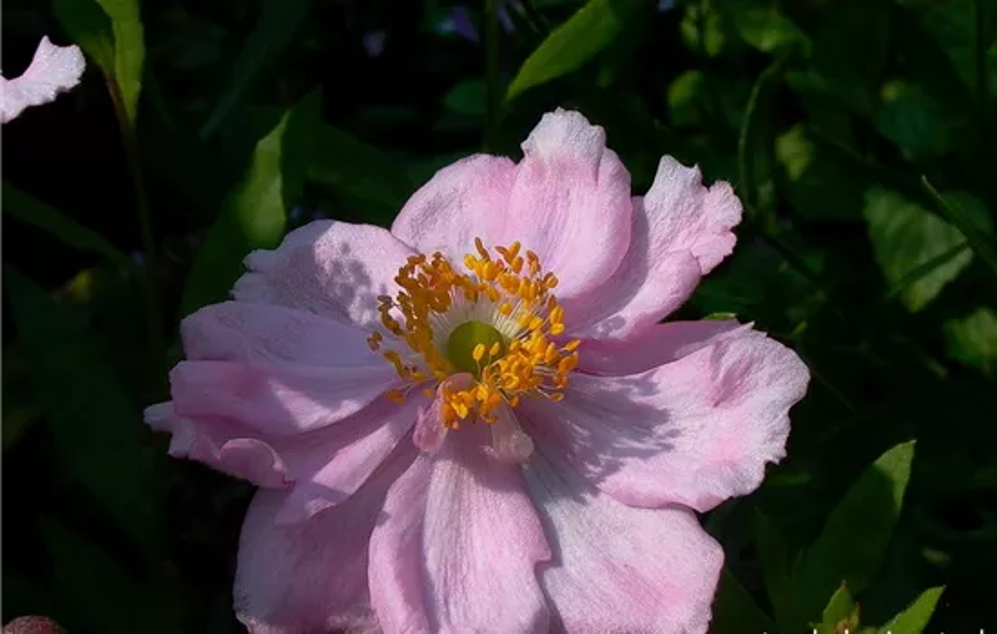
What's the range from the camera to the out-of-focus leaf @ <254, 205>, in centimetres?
Its depth is about 23.8 centimeters.
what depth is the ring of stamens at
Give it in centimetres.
Somewhere near 23.0 centimeters.
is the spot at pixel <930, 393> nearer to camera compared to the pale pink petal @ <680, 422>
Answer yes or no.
no
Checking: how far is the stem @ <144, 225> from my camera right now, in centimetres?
I'd say 24.0 centimeters.
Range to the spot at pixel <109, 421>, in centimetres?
Its depth is about 23.8 centimeters.
